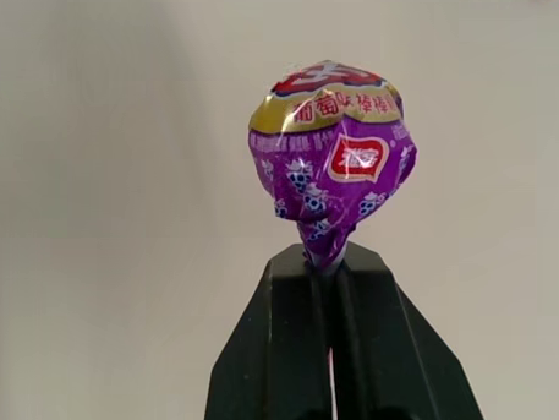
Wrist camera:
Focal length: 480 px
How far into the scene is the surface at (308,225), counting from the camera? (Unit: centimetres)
Depth: 8.0 cm.

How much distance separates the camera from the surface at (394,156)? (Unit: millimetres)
It's about 79 mm away.

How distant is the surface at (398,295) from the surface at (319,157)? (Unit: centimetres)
2.5 cm

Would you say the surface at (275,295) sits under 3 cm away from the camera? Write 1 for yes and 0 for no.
0

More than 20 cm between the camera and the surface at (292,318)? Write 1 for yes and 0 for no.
0

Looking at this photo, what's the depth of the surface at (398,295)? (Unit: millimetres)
Close to 75 mm.

